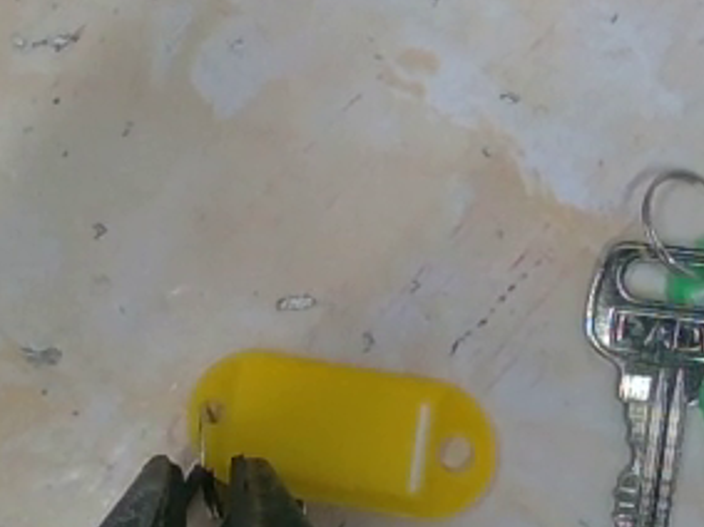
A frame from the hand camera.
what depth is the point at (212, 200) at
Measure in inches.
6.4 in
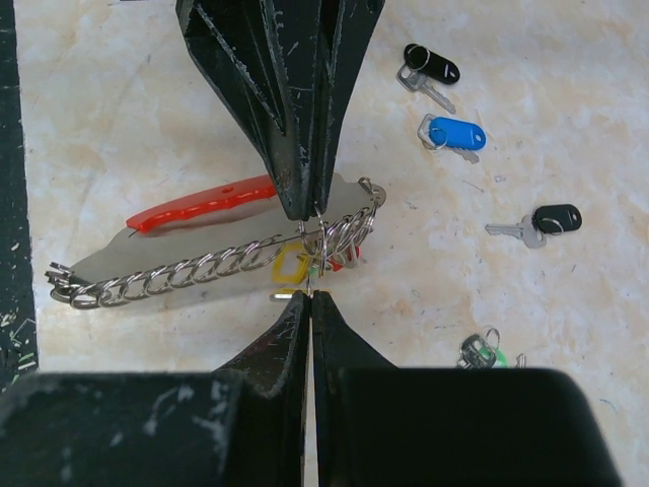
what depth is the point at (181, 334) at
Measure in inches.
8.8 in
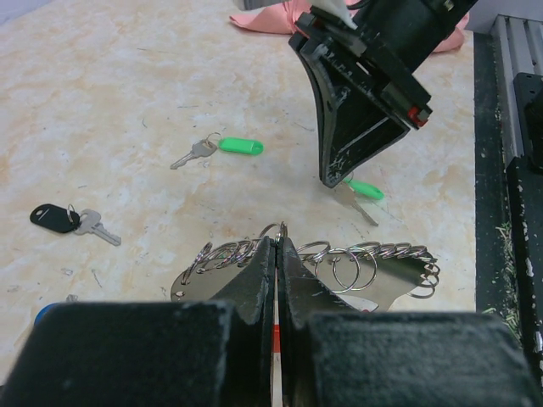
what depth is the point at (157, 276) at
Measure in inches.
10.3 in
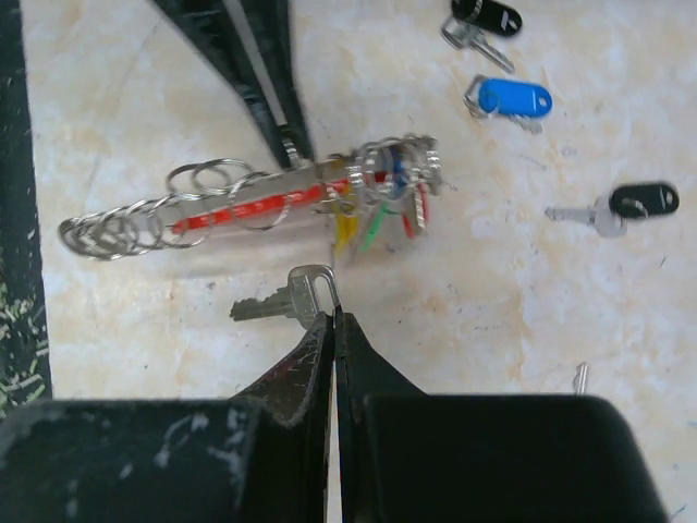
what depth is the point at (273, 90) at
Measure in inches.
4.9 in
